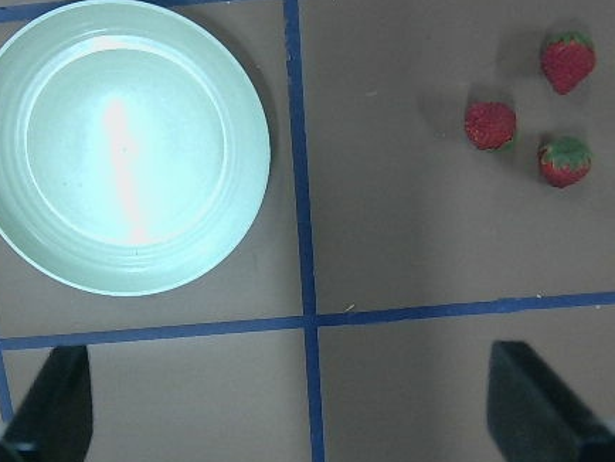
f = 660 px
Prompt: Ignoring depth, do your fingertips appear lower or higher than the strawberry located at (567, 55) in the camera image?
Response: lower

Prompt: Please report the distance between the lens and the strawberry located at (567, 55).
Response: 16.1 in

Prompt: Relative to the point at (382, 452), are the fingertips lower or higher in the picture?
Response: higher

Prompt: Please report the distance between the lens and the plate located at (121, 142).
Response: 17.6 in

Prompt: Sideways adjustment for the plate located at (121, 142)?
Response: 3.9 in left

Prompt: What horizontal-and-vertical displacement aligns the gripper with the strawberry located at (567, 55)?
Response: 7.3 in right and 2.8 in up

